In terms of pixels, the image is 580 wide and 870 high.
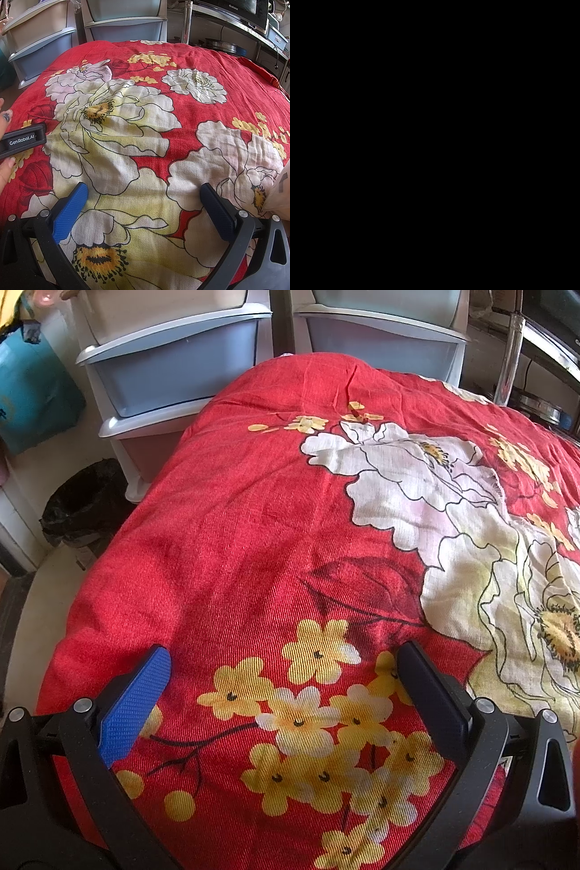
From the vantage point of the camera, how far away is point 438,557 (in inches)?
3.96

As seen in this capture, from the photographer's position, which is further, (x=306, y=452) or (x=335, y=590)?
(x=306, y=452)

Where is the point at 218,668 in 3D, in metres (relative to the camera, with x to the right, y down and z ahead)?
(-0.023, 0.029, 0.085)

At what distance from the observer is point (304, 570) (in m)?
0.096

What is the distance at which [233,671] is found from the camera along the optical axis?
0.276 ft

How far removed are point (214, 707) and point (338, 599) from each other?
0.055m

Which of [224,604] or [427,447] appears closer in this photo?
[224,604]

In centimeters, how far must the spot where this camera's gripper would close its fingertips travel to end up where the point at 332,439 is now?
11.9

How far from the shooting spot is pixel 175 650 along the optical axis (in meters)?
0.088

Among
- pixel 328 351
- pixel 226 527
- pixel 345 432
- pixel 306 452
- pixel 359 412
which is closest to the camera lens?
pixel 226 527

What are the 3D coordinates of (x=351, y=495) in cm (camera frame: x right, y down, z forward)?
(2.7, -3.6, 11.2)

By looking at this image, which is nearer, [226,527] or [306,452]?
[226,527]

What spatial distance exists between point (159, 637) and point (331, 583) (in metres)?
0.064

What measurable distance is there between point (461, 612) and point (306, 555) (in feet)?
0.210

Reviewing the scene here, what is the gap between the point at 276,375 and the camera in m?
0.202

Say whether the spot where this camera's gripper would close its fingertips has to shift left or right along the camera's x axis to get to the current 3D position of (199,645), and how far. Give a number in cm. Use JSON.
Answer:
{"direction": "left", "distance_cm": 2.5}

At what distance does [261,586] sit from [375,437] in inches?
5.07

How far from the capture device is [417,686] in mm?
76

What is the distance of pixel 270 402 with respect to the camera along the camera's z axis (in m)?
0.179

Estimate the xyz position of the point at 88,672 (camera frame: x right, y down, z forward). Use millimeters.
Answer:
(-71, 34, 74)

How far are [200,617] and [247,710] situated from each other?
1.38 inches

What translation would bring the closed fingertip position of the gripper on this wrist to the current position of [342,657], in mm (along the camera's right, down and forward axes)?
(23, -7, -43)

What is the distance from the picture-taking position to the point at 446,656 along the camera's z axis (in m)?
0.084

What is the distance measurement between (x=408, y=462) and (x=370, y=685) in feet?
0.358

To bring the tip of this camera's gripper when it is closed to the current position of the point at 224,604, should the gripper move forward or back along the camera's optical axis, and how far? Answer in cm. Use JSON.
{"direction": "back", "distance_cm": 3.9}

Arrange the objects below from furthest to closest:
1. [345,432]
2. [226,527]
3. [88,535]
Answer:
1. [88,535]
2. [345,432]
3. [226,527]

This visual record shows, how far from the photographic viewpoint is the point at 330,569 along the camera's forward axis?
9.7 centimetres
